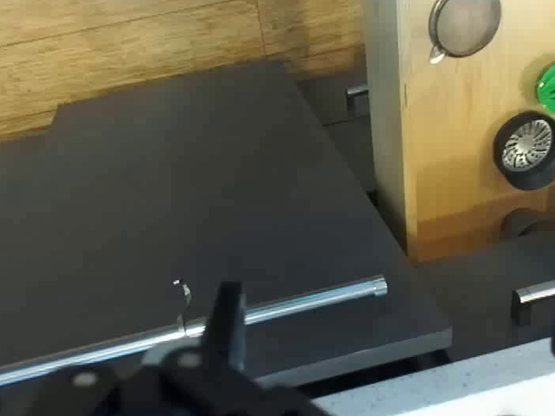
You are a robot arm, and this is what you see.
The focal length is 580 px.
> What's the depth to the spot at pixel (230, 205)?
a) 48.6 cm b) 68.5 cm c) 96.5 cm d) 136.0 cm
b)
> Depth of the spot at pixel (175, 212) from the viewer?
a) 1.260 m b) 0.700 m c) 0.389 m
b)
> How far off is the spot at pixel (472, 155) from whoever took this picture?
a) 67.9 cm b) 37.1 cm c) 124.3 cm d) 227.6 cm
a)
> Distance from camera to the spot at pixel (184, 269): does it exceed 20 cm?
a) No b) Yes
b)
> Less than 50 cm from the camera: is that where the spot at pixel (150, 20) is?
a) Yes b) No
b)
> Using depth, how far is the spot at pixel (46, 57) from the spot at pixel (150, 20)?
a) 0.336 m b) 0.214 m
b)
